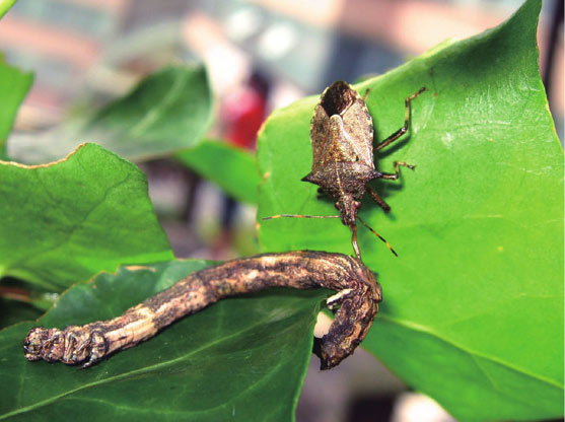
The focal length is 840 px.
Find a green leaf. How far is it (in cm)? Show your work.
Position in the image: (135, 121)
Opposite edges: (13, 157), (210, 96)
Span in pixels = sqrt((210 - 13)**2 + (157 - 96)**2) = 206 px
Physical span ~ 2.4 cm
Distance = focal length * physical span / span in pixels = 840 * 2.4 / 206 = 9.8 cm
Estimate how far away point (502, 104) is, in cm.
6.3
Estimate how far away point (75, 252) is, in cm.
7.3
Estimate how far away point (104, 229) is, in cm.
7.1
